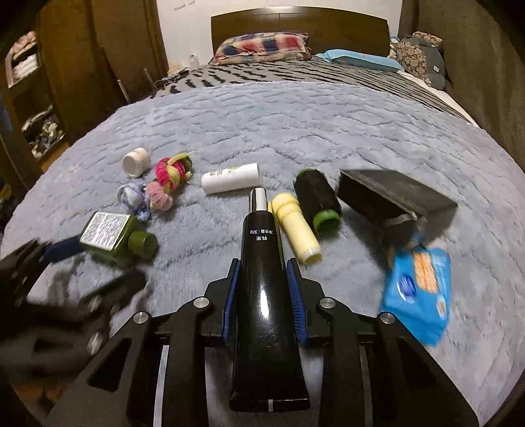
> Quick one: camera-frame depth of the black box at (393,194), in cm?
The black box at (393,194) sits about 9.8 cm away.
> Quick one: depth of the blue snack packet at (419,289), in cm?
The blue snack packet at (419,289) sits about 7.3 cm away.
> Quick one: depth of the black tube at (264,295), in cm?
The black tube at (264,295) sits about 9.4 cm away.
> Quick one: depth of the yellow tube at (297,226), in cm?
The yellow tube at (297,226) sits about 12.9 cm away.
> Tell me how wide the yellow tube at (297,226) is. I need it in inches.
0.6 in
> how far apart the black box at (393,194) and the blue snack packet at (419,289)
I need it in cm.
Approximately 5.5 cm.
